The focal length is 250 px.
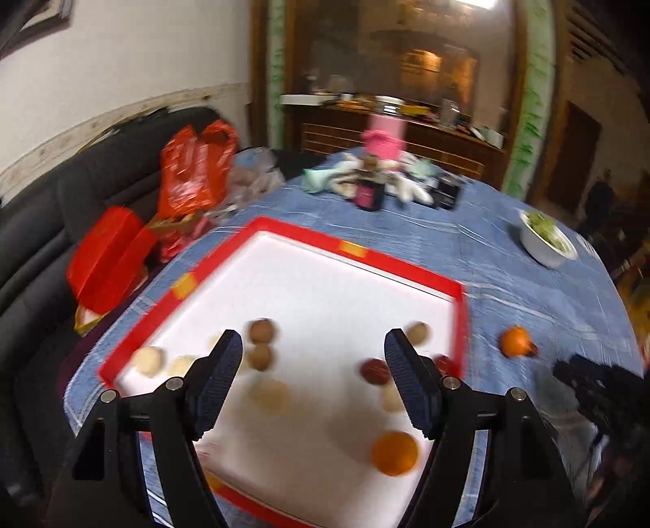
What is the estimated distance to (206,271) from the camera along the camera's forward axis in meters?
0.25

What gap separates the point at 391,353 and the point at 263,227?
0.834 ft

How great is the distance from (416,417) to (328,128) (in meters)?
1.36

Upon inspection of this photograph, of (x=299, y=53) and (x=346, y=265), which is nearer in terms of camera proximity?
(x=346, y=265)

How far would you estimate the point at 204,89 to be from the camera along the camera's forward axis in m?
1.15

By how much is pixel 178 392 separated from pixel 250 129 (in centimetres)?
184.8

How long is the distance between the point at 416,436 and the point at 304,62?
168.5 cm

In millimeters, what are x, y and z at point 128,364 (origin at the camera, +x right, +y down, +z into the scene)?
(-163, 87, 165)

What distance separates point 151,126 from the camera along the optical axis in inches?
33.18

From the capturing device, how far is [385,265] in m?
0.27

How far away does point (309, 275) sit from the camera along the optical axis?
0.27 m

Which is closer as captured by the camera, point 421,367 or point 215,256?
point 421,367

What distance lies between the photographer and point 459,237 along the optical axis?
35.0 cm

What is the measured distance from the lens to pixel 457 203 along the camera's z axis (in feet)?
1.44

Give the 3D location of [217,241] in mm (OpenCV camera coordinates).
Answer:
(-123, -32, 309)

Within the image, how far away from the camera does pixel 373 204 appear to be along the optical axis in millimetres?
389

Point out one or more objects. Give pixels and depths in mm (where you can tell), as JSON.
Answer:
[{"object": "red-rimmed white tray", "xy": [358, 252], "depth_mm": 279}, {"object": "dark sofa", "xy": [49, 228]}, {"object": "orange", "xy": [395, 453], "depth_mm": 119}]

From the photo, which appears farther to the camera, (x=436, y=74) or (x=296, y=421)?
(x=436, y=74)
